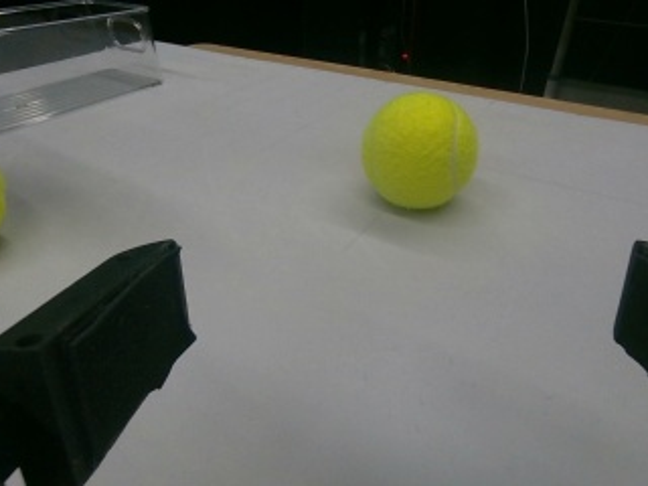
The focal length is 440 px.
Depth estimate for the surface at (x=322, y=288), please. 21.2 centimetres.
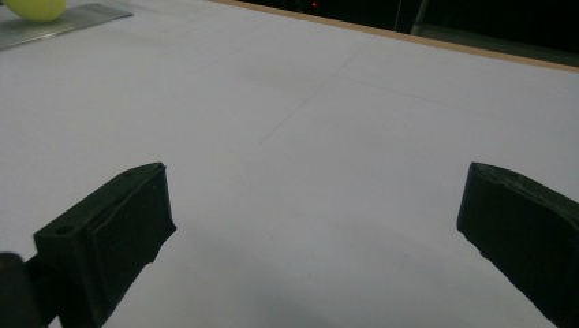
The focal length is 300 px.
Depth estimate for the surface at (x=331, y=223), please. 16.5 centimetres.
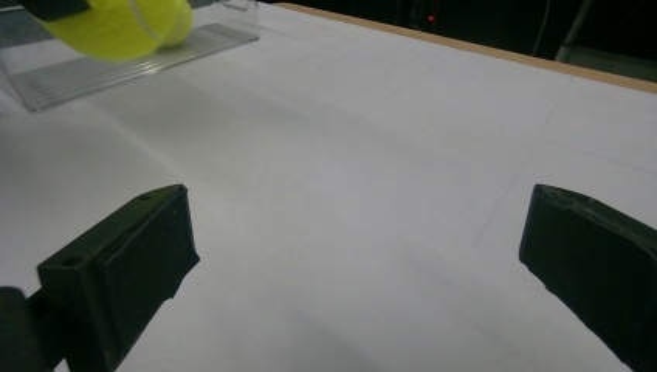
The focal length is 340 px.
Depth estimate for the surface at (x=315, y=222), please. 18.2 centimetres.
